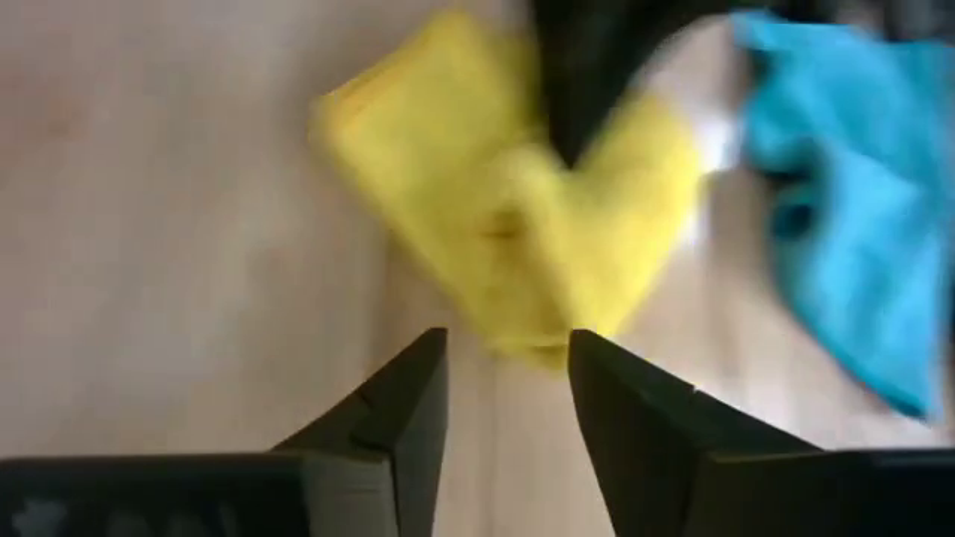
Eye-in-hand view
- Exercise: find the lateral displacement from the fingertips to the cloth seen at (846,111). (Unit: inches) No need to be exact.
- From here, 9 inches right.
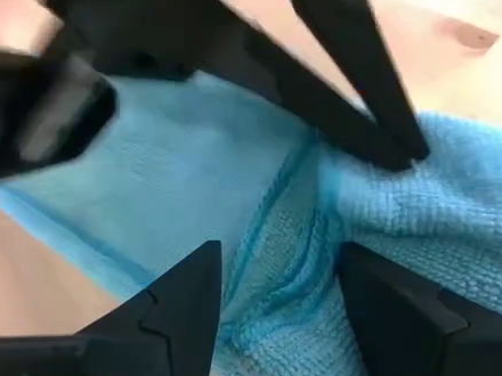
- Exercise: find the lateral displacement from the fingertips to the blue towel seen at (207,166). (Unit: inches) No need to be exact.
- From here, 1 inch left.
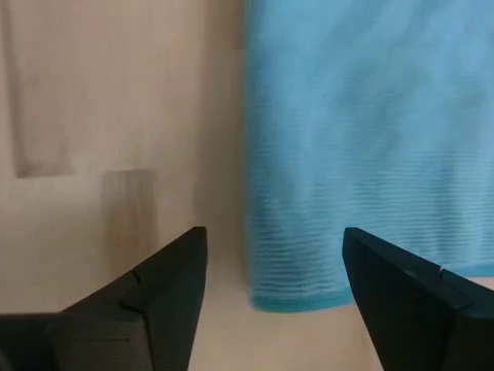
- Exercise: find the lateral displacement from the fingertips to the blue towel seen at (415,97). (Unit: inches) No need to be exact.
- From here, 2 inches right.
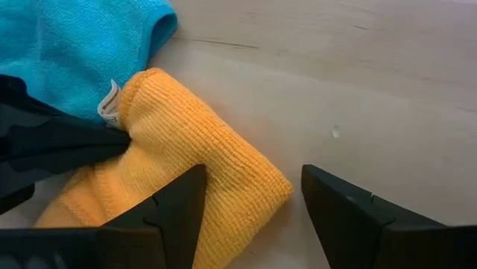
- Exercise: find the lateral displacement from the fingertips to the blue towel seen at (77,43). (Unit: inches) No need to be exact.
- From here, 4 inches left.
